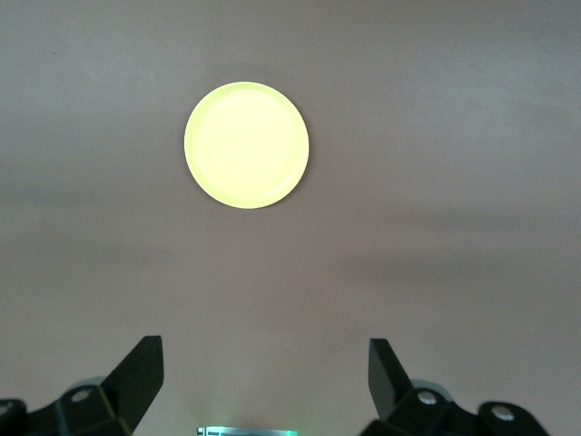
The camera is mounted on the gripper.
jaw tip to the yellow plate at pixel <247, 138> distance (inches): 16
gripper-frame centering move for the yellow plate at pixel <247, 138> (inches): 2 left, 5 up
